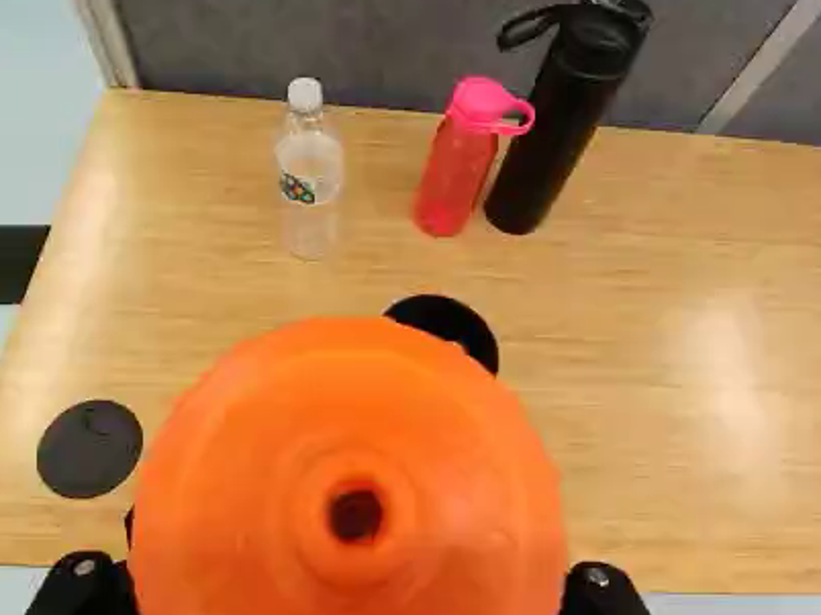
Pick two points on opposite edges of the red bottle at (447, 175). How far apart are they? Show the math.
Actual span ≈ 17.2 cm
Edges: (416, 224), (504, 89)
Span in the image = √((504 - 416)² + (224 - 89)²) = 161 px
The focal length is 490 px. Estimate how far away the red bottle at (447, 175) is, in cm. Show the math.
Depth = focal length · actual span / span in the image = 490 · 17.2 / 161 = 52.3 cm
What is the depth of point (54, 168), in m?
1.57
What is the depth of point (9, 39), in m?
1.85
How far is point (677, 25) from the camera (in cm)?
60.3
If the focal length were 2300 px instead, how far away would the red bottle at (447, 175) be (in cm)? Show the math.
Depth = focal length · actual span / span in the image = 2300 · 17.2 / 161 = 245.7 cm
